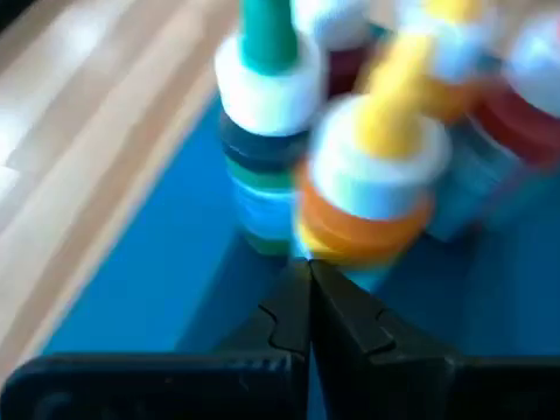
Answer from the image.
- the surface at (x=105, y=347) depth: 15.0 centimeters
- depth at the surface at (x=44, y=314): 15.8 centimeters
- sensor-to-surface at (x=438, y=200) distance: 15.5 centimeters
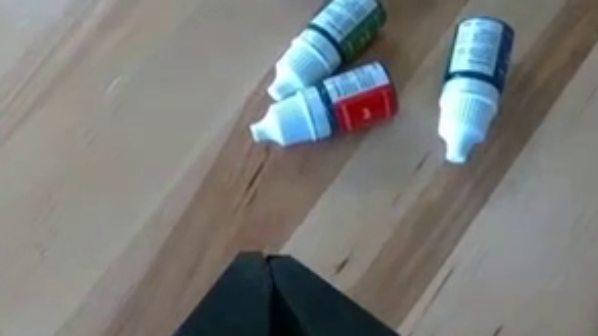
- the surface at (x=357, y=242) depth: 21.9 centimeters
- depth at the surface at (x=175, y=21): 25.5 centimeters
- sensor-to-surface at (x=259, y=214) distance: 22.5 centimeters
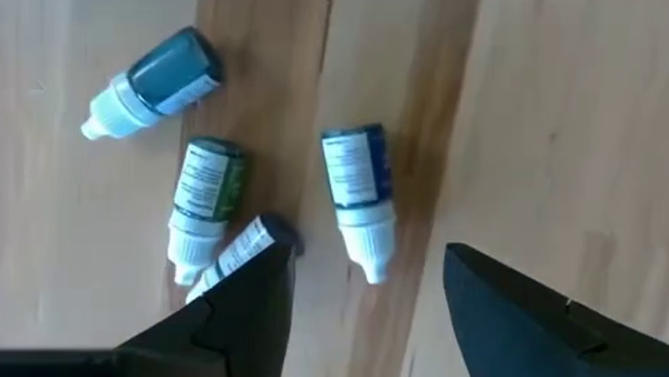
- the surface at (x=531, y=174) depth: 13.9 centimeters
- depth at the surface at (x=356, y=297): 15.1 centimeters
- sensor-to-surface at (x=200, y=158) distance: 13.2 centimeters
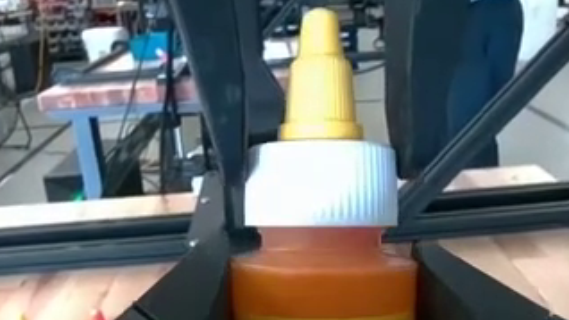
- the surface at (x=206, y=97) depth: 10.7 centimeters
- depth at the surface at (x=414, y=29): 11.0 centimeters
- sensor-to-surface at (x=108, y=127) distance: 185.8 centimeters
